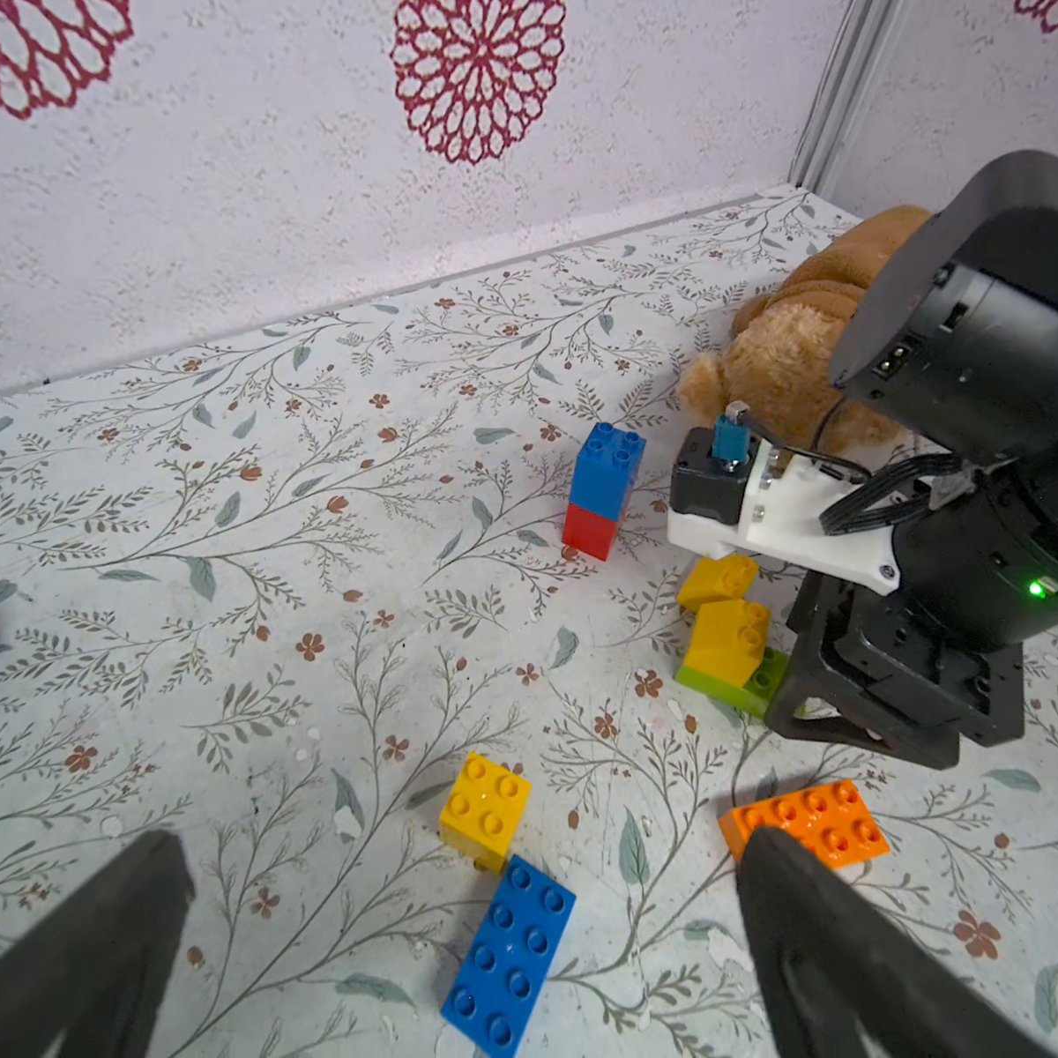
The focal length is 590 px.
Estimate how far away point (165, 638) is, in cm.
35.3
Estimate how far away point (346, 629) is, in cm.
35.8
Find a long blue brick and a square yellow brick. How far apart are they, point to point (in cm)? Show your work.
Long blue brick: pixel (510, 955), depth ≈ 24.4 cm
Square yellow brick: pixel (488, 810), depth ≈ 25.9 cm
Gap in the image plane ≈ 5.0 cm
Depth gap = 25.9 - 24.4 = 1.5 cm
Distance = sqrt(gap in the image plane^2 + depth gap^2) = sqrt(5.0^2 + 1.5^2) = 5.2 cm
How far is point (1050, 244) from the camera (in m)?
0.149
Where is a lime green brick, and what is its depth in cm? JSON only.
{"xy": [745, 692], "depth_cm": 31.2}
